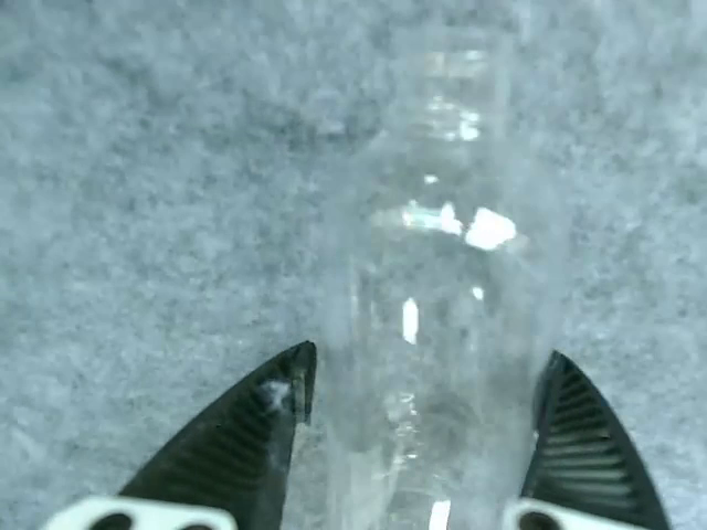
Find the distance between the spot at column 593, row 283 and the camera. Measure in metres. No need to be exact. About 0.11 m
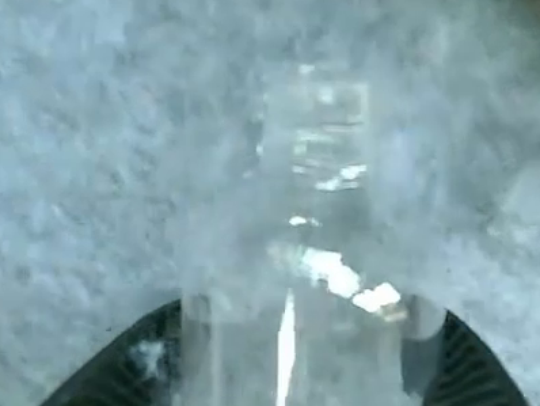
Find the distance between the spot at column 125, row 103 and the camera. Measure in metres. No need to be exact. About 0.11 m
